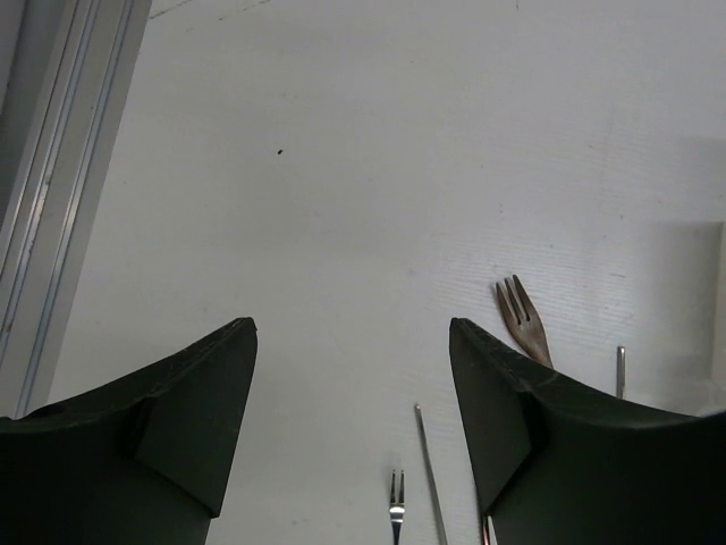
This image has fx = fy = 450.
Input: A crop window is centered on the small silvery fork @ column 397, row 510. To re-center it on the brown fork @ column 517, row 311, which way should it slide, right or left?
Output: Right.
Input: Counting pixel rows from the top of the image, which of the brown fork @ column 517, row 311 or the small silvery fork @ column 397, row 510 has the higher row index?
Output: The small silvery fork.
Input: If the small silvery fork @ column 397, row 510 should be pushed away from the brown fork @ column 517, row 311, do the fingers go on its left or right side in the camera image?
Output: Right.
